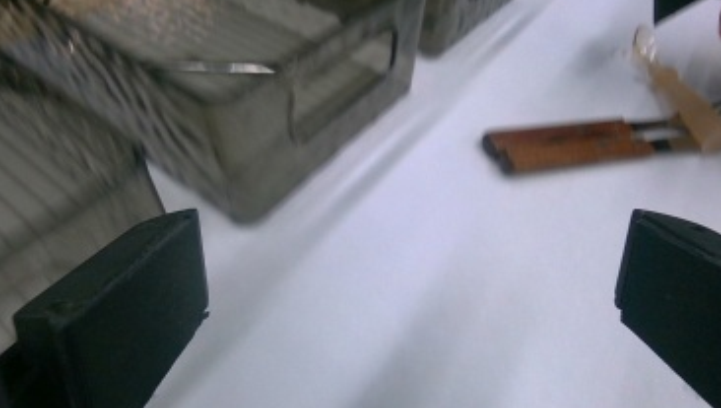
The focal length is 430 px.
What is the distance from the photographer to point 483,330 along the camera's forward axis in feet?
0.60

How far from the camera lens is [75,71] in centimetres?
20.9

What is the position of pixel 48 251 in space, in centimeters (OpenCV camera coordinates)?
(-8.5, 1.3, 11.8)

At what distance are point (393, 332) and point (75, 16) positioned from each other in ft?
1.07

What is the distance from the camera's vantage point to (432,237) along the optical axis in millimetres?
211

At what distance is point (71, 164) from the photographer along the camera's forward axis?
0.730ft

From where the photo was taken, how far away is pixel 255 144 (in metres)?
0.17

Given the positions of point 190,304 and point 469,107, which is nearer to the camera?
point 190,304

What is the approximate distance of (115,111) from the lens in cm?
21.0

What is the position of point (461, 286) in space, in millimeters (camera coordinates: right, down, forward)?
(46, 38, 195)

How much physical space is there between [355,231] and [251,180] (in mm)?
56

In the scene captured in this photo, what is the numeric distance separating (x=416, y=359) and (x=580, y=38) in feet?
1.00

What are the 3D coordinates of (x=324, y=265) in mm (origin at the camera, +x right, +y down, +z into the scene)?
(-17, 28, 198)

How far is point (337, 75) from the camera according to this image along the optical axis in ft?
0.73

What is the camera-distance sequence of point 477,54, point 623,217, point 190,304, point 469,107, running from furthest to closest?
point 477,54
point 469,107
point 623,217
point 190,304

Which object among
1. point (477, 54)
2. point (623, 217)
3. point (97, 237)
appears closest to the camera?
point (97, 237)

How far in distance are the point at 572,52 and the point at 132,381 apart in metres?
0.36

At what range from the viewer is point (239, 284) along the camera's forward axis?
189 millimetres

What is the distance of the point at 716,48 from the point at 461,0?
0.761 feet

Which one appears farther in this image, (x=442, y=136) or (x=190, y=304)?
(x=442, y=136)

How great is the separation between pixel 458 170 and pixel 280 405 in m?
0.15

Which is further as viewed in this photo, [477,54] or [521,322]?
[477,54]

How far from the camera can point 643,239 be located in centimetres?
7.8
